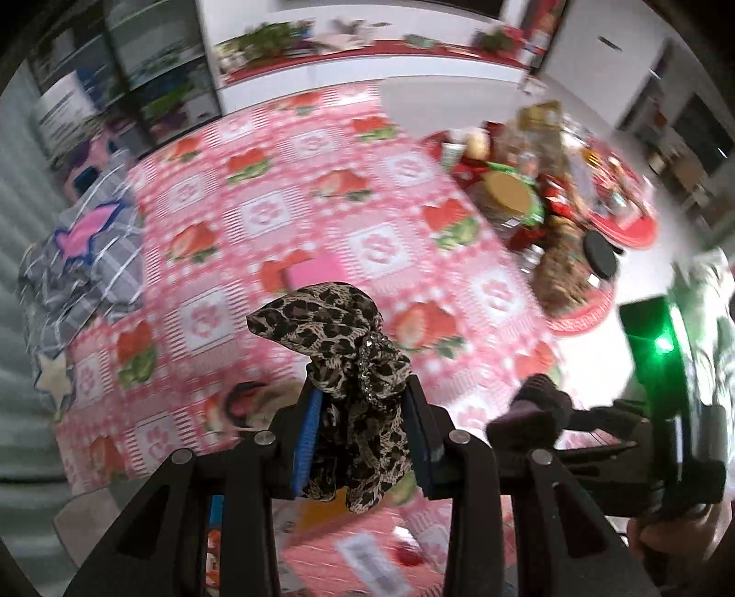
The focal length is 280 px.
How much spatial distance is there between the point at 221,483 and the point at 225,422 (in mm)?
254

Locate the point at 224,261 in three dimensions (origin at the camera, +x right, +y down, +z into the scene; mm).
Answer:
(-184, -70, 346)

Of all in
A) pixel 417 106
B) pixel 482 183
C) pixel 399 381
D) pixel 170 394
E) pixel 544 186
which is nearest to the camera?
pixel 399 381

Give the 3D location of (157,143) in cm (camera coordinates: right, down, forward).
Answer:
(-117.6, -98.1, 108.7)

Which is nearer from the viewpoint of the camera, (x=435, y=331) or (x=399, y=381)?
(x=399, y=381)

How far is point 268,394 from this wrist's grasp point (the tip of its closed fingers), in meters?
0.140

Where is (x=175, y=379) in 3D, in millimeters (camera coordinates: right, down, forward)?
(-229, 81, 287)

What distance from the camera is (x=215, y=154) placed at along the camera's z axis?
1.372ft

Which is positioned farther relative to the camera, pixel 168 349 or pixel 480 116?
pixel 480 116

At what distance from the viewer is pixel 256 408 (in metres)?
0.236

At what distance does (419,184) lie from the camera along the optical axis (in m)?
0.411

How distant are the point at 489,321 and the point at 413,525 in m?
0.269

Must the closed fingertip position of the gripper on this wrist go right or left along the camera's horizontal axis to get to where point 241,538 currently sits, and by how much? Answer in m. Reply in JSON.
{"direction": "left", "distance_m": 0.024}

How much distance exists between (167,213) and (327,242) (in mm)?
290

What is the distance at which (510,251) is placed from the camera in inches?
22.23

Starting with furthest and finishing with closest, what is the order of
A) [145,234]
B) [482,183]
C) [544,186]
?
[544,186], [482,183], [145,234]

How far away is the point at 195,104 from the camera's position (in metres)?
1.045

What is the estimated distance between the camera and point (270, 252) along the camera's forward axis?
35.4 cm

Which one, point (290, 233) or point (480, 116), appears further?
point (480, 116)

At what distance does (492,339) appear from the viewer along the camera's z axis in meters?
0.332

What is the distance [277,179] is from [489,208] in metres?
0.383

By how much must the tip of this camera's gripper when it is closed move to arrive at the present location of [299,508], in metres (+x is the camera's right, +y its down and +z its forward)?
(-0.054, 0.139, 0.073)

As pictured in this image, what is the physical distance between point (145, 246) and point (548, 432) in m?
0.543

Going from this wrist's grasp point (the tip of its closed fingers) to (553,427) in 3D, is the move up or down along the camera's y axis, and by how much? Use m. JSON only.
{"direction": "down", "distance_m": 0.038}

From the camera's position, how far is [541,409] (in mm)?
159

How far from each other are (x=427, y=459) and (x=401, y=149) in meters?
0.501

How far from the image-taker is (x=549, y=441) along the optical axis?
137mm
